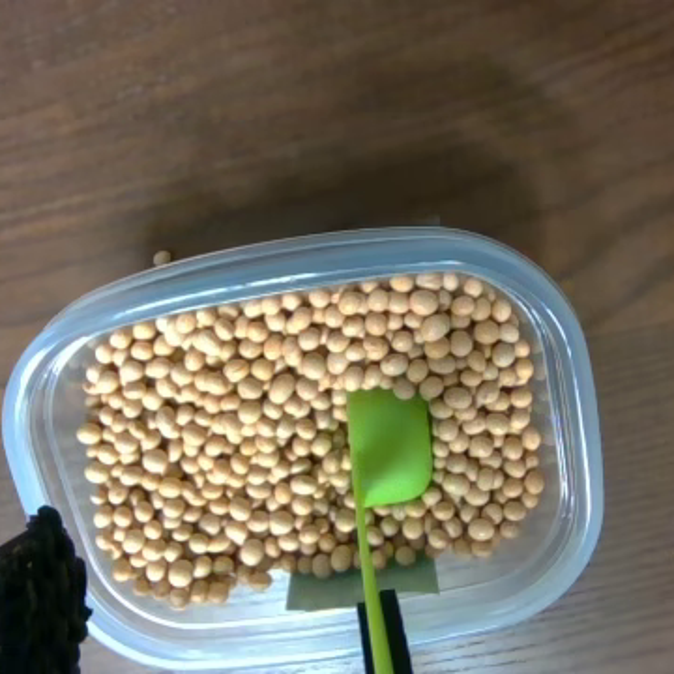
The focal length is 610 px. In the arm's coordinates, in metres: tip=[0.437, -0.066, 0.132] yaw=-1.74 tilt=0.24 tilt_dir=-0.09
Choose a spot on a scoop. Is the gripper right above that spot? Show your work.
Scoop: pixel (388, 420)
Where the gripper would land: (366, 403)
Offset right in the picture ≈ 0.006 m
Offset up in the picture ≈ -0.005 m
Picture right, in the arm's axes = (cos(yaw), sin(yaw)) = (cos(-1.74), sin(-1.74)) = (-0.168, -0.986)
Picture up, in the arm's axes = (-sin(yaw), cos(yaw)) = (0.986, -0.168)
Move = offset right × picture right + offset up × picture up = 0.006 × (-0.168, -0.986) + (-0.005) × (0.986, -0.168) = (-0.006, -0.005) m
Target = tip + move = (0.437, -0.066) + (-0.006, -0.005) = (0.431, -0.071) m
Length of the move = √((-0.006)² + (-0.005)²) = 0.008 m
Lined up (within 0.02 m)? 0.008 < 0.02, so yes
